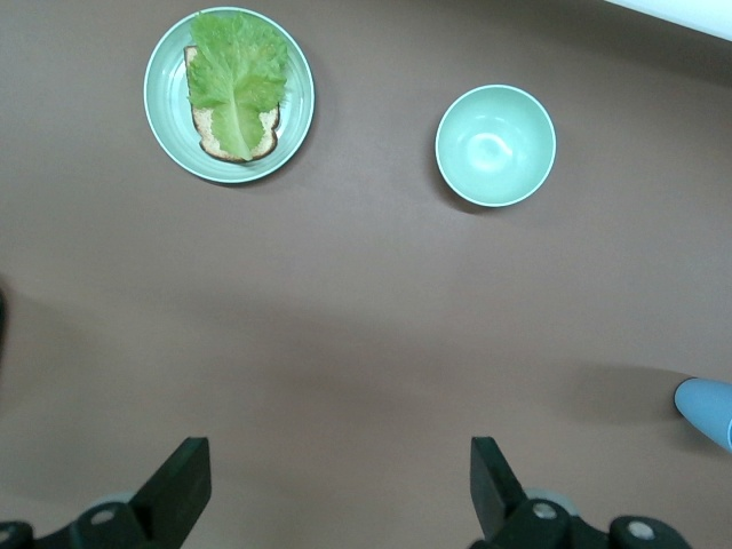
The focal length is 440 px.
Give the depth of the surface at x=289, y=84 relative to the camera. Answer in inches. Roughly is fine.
The depth is 21 inches.
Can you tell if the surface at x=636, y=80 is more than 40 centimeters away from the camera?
Yes
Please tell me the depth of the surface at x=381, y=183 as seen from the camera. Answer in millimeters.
Maybe 545 millimeters.
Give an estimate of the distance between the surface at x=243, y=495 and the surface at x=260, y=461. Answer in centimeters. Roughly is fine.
Somewhere around 5 centimeters.
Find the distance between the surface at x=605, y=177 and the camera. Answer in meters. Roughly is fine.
0.55 meters, roughly.
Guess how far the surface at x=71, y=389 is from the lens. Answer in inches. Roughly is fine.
It's about 22 inches away.
